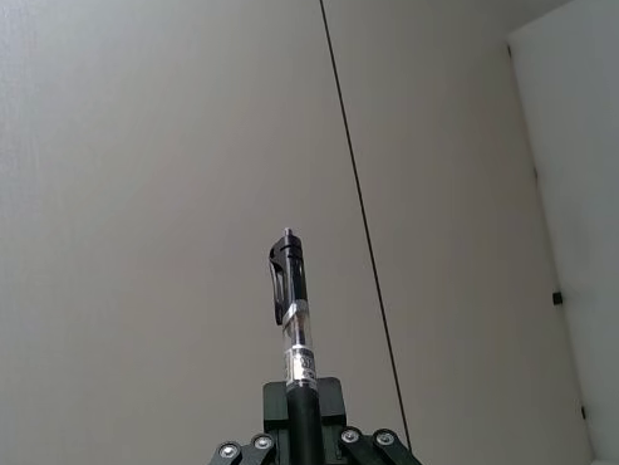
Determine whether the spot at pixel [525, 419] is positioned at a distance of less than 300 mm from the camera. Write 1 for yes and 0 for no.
0
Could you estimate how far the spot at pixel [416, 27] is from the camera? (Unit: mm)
About 649 mm.
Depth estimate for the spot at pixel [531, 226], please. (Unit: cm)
About 76 cm.
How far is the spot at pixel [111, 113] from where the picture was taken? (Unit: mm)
About 372 mm.
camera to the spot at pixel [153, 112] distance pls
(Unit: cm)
About 39 cm.
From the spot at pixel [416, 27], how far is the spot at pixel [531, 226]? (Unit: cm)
About 35 cm.
